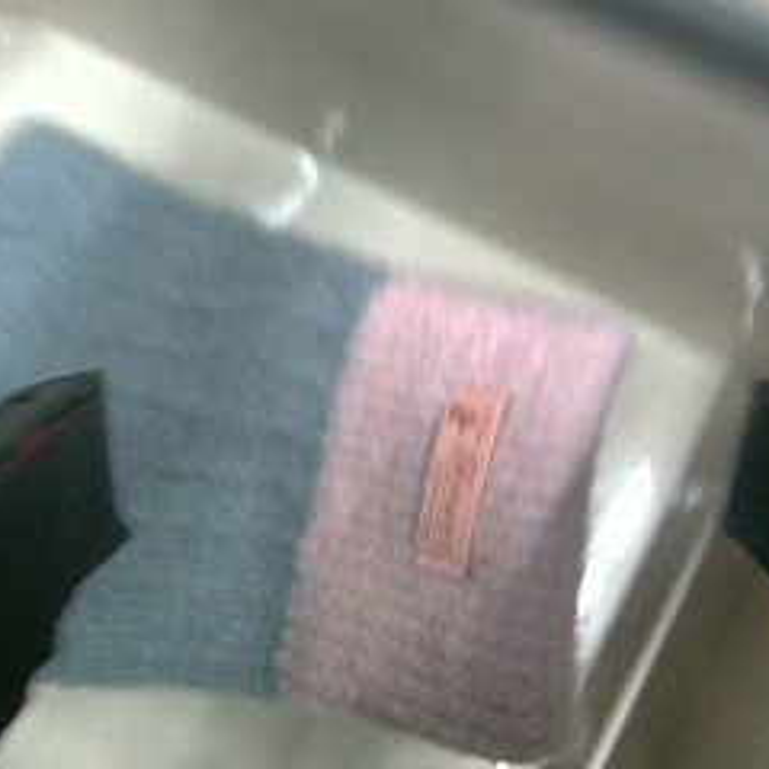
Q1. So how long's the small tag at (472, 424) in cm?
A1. Probably 3.3 cm.

